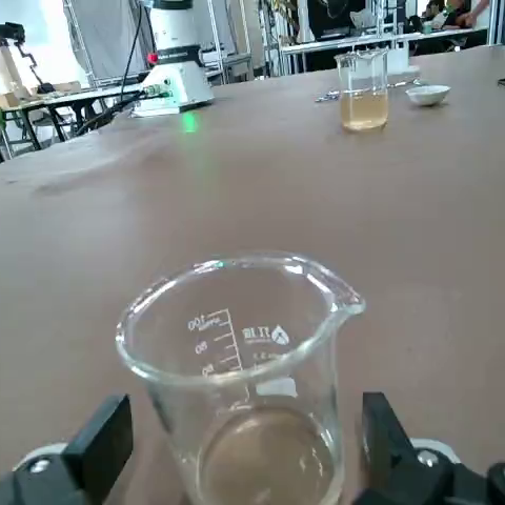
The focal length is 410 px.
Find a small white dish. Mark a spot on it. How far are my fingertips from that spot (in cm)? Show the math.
Where the fingertips would meet: at (249, 397), depth ≈ 15.6 cm
Small white dish: at (423, 95), depth ≈ 66.0 cm
Ahead = object depth - fingertip depth = 66.0 - 15.6 = 50.4 cm
Right of the fingertips ≈ 25.5 cm
Down from the fingertips ≈ -31.4 cm
Total distance = sqrt(ahead^2 + right^2 + down^2) = sqrt(50.4^2 + 25.5^2 + (-31.4)^2) = 64.6 cm
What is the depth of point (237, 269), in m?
0.134
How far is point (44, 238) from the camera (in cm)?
38.1
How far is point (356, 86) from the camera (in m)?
0.571
